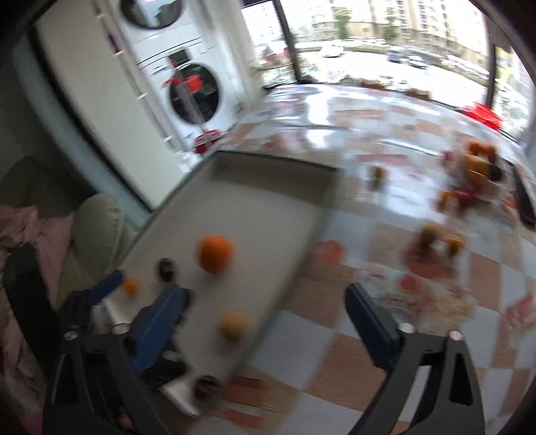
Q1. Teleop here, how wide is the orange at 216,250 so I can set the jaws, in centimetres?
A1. 3.4

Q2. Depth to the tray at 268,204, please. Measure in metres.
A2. 0.257

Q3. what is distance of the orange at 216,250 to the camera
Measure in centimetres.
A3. 19.6

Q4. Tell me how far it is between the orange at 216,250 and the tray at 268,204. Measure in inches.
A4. 3.7

